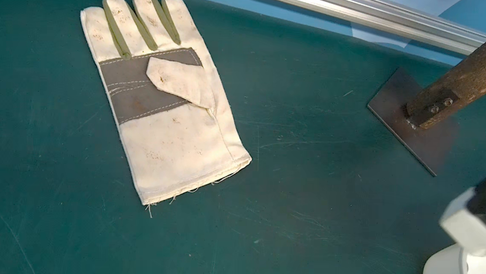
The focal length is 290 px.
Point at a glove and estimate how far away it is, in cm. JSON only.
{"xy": [184, 149], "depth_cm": 30.6}
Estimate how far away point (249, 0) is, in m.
0.421
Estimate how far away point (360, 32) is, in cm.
48.5
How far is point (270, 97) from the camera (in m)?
0.375
